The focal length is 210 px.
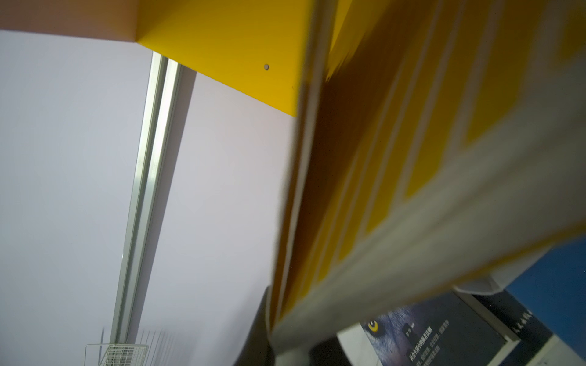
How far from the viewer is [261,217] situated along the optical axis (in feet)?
1.39

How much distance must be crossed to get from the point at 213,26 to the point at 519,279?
0.29 metres

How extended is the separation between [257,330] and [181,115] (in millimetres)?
317

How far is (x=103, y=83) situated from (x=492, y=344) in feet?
1.64

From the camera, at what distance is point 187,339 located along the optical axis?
1.879 feet

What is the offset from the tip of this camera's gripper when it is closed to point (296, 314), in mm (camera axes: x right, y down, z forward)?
(3, -11, -31)

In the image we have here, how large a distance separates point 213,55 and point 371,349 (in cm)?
43.5

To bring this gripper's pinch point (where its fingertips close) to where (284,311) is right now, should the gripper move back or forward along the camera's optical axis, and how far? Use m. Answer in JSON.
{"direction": "back", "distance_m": 0.028}

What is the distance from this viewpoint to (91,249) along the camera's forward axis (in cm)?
38.2

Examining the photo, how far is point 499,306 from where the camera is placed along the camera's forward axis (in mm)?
190

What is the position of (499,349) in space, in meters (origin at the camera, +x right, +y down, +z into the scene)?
(0.175, 0.135, 0.171)

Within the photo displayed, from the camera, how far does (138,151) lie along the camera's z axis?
29.2 centimetres

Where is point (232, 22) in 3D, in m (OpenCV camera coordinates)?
(-0.060, -0.151, 0.214)

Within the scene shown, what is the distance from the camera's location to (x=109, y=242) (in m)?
0.38

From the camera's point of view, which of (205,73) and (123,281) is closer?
(205,73)

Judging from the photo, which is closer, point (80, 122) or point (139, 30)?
point (139, 30)

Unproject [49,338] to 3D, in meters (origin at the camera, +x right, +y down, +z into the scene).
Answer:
(-0.555, 0.349, 0.475)

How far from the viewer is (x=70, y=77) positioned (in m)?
0.26

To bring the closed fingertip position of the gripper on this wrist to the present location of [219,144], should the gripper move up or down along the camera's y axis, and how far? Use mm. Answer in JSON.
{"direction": "up", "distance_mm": 102}

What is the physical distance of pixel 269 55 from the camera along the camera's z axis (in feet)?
0.77

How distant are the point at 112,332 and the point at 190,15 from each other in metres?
0.61

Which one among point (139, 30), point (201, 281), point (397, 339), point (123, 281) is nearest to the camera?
point (139, 30)

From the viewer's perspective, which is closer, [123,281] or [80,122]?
[80,122]

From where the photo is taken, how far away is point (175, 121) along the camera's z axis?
307 mm

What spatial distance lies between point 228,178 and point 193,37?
210 millimetres

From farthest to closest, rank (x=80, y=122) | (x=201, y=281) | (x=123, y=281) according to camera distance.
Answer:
(x=201, y=281) → (x=123, y=281) → (x=80, y=122)

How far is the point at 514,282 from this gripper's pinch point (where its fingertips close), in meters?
0.11
